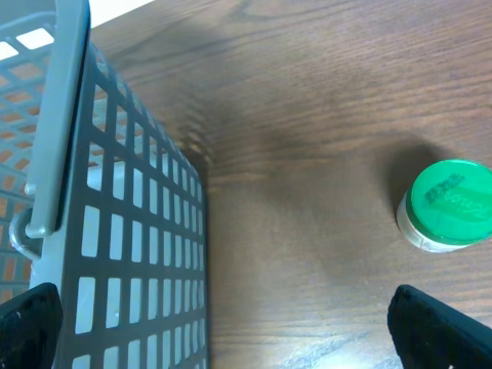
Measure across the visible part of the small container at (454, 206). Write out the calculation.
Real span ≈ 6.5 cm
Edge pixels: (435, 164), (468, 245)
Span in the image = √((468 - 435)² + (245 - 164)²) = 87 px
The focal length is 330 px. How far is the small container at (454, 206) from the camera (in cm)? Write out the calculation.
Depth = focal length · real span / span in the image = 330 · 6.5 / 87 = 24.7 cm
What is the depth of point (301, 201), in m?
0.38
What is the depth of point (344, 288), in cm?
33.7
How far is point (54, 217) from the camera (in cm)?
12.7
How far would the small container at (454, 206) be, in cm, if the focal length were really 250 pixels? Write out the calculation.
Depth = focal length · real span / span in the image = 250 · 6.5 / 87 = 18.7 cm
